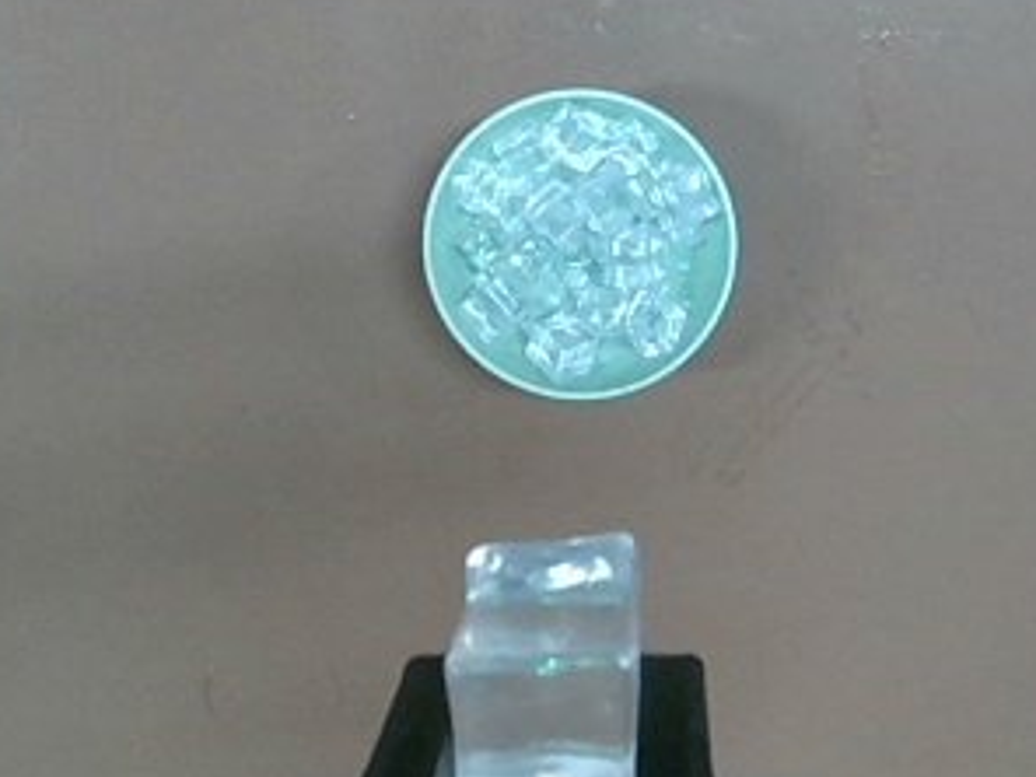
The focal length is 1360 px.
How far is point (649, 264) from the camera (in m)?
0.59
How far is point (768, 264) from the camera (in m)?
0.63
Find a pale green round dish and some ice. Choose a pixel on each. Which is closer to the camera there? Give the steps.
Pale green round dish: pixel (621, 372), depth: about 59.4 cm
Ice: pixel (544, 659), depth: about 14.7 cm
Depths: 14.7 < 59.4
Answer: ice
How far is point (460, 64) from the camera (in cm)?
61.9
